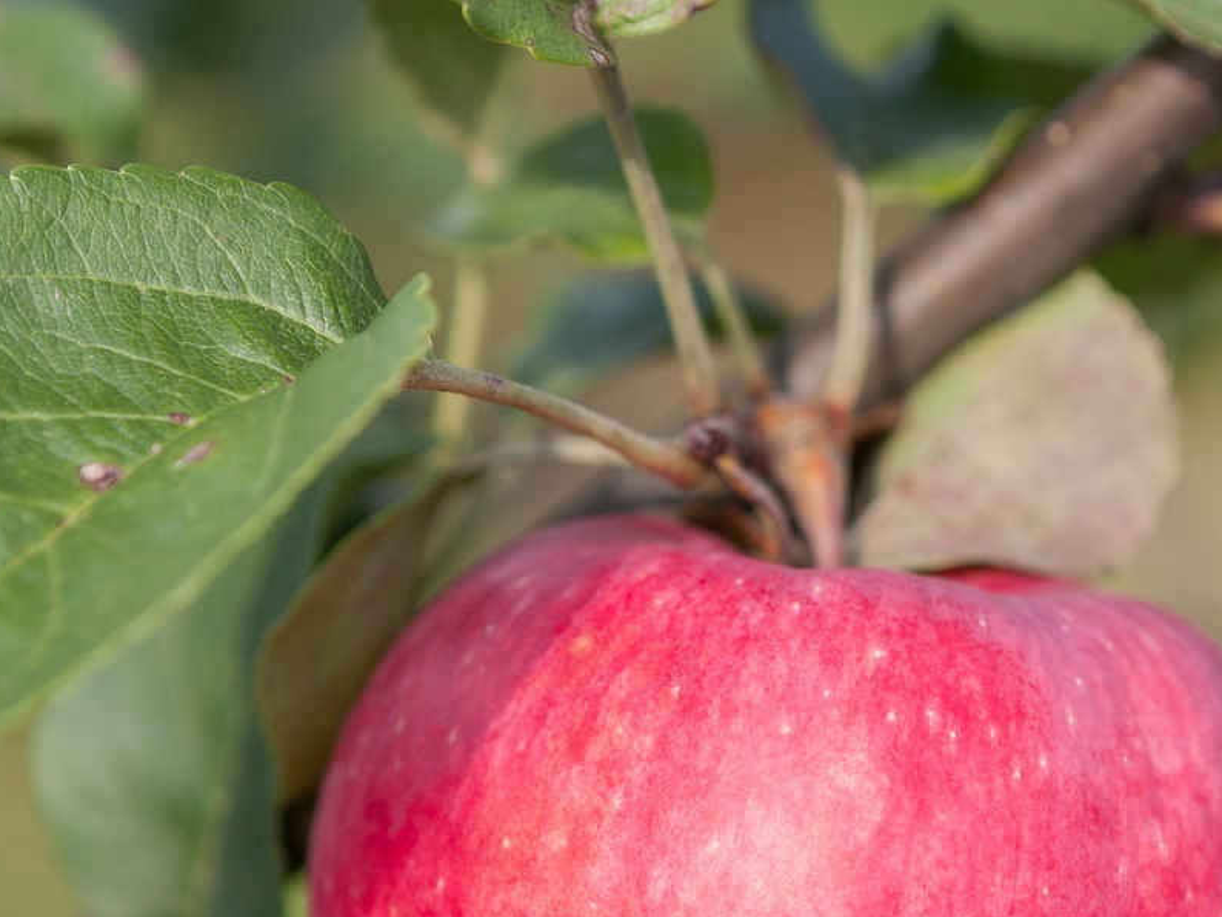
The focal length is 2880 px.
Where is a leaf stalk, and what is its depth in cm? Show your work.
Pixel: (661, 246)
Edge pixels: (605, 66), (711, 413)
Size in the image = √((711 − 605)² + (413 − 66)²) = 363 px
Physical size ≈ 2.8 cm
Distance = focal length × physical size ÷ size in the image = 2880 × 2.8 ÷ 363 = 22.2 cm
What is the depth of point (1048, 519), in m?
0.241
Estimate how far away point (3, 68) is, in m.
0.290
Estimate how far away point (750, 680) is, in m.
0.206
